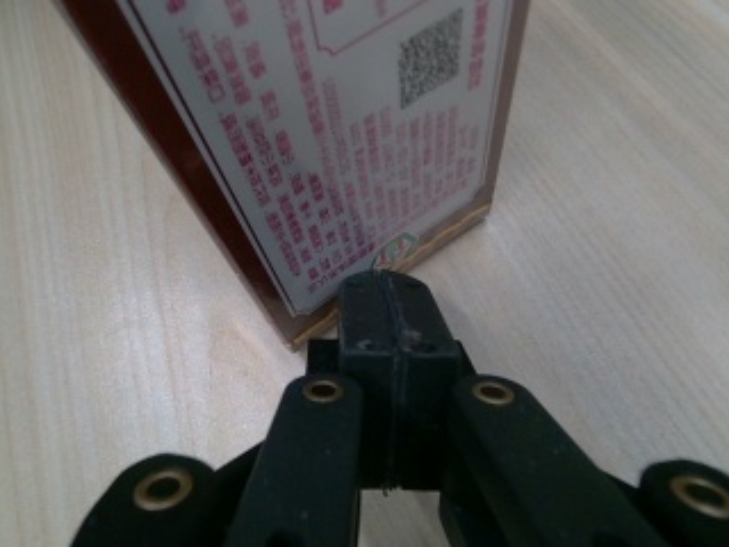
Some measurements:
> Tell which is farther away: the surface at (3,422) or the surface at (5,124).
surface at (5,124)
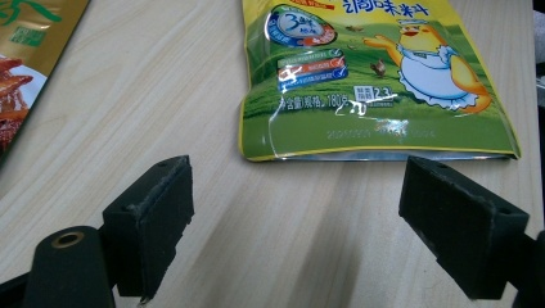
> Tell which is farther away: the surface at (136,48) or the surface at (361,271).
surface at (136,48)
